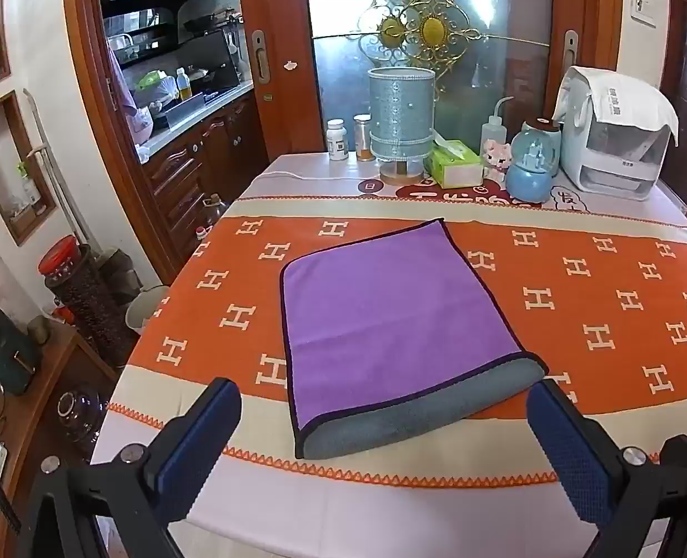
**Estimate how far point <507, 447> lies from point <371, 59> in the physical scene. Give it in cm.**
88.7

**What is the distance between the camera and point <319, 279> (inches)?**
20.6

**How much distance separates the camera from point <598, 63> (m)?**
0.545

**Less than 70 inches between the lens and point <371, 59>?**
yes

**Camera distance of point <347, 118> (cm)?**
86.7

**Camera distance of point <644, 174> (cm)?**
55.3

